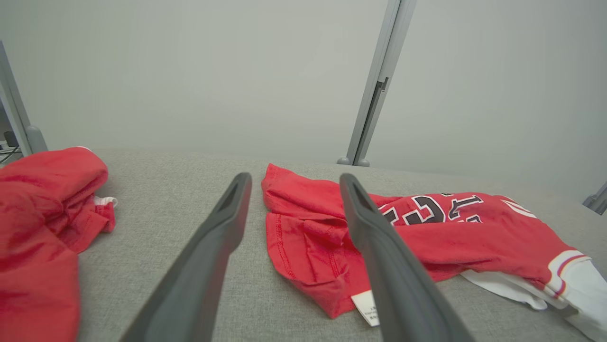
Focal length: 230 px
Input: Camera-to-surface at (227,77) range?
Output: 63.3 cm.
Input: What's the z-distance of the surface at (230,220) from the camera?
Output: 7.6 cm.
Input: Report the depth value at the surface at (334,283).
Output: 18.5 cm.
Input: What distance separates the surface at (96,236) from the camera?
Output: 23.0 cm.
